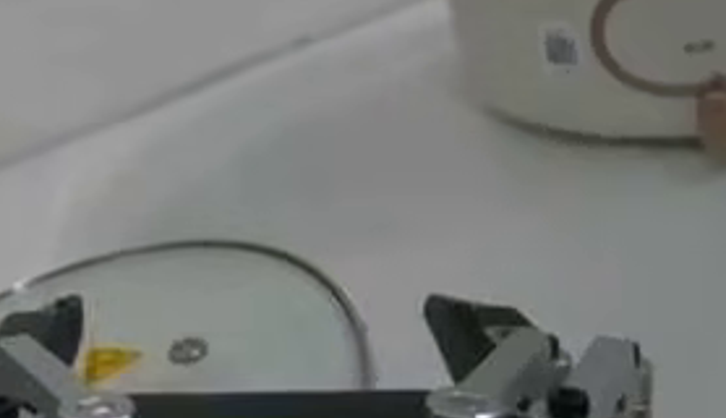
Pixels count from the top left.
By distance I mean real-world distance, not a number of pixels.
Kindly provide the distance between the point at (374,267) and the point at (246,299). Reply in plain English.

distance from the point at (374,267) to the point at (246,299) is roughly 5.6 cm

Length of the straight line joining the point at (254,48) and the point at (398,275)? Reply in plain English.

The point at (398,275) lies at a distance from the point at (254,48) of about 39.0 cm.

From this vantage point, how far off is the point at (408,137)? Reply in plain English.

From where the picture was taken, the point at (408,137) is about 48.0 cm away.

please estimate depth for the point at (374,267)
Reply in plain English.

The point at (374,267) appears at a camera distance of 37.1 cm.

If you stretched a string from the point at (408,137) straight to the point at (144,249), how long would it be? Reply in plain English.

Measured in 3D, the distance from the point at (408,137) to the point at (144,249) is 15.6 cm.

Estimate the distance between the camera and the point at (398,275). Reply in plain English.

The point at (398,275) sits 35.9 cm from the camera.

